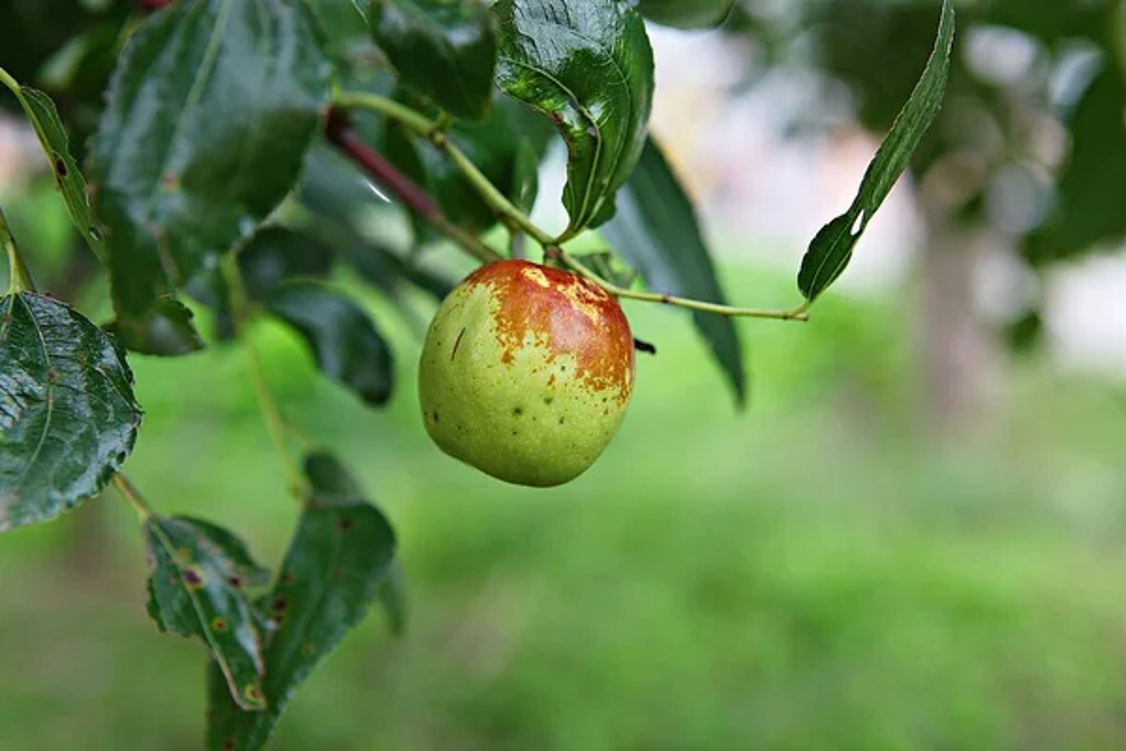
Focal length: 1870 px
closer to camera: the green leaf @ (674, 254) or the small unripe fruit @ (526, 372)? It's the small unripe fruit.
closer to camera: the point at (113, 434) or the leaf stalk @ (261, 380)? It's the point at (113, 434).
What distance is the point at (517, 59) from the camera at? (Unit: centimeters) About 24.8cm.
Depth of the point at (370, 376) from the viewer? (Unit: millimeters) 357mm from the camera.
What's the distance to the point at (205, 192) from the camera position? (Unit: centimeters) 22.0cm or so.
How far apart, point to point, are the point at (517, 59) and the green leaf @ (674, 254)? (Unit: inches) Roughly 4.0in in a straight line.
